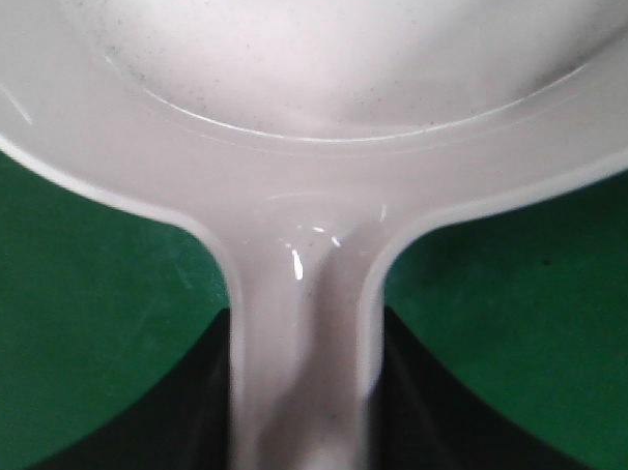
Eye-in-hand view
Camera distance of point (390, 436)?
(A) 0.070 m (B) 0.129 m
(A)
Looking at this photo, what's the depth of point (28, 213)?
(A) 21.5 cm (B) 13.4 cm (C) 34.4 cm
(A)
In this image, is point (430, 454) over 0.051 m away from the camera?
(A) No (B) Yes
(B)
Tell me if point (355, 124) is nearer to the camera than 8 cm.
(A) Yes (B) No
(B)
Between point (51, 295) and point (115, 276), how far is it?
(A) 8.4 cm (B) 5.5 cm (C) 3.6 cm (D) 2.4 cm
(C)
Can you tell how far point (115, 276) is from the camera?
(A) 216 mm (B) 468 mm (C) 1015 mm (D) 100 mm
(A)
